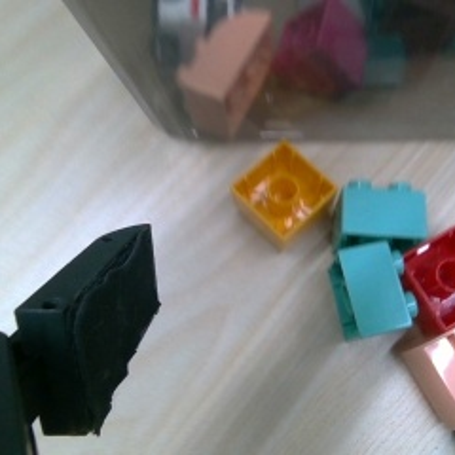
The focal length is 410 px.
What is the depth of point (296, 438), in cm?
15.8
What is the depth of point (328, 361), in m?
0.167
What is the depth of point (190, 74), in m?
0.143
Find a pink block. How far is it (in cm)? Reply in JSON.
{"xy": [220, 80], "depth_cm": 14.6}
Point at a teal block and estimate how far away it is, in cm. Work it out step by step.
Position in the image: (378, 309)
Edge pixels: (362, 244), (382, 333)
Size in pixels = sqrt((382 - 362)^2 + (333 - 244)^2) = 91 px
True size ≈ 3.2 cm
Distance from the camera = focal length * true size / size in pixels = 410 * 3.2 / 91 = 14.4 cm
